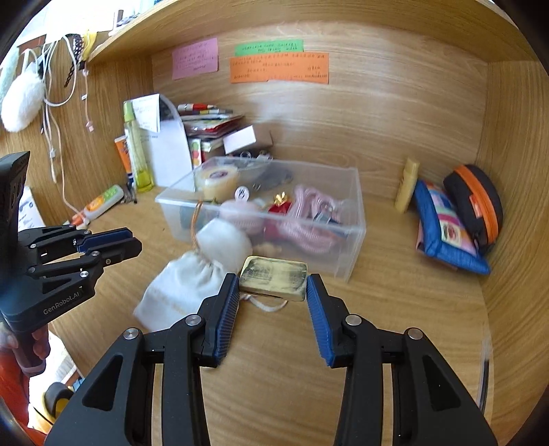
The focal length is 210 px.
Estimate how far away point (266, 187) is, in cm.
37.3
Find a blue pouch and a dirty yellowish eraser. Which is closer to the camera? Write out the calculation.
Blue pouch: at (442, 230), depth ≈ 20.8 cm
Dirty yellowish eraser: at (273, 279), depth ≈ 12.0 cm
Compare the depths: 12.0 < 20.8
Closer: dirty yellowish eraser
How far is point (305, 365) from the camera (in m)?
0.157
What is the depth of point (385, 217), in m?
0.334
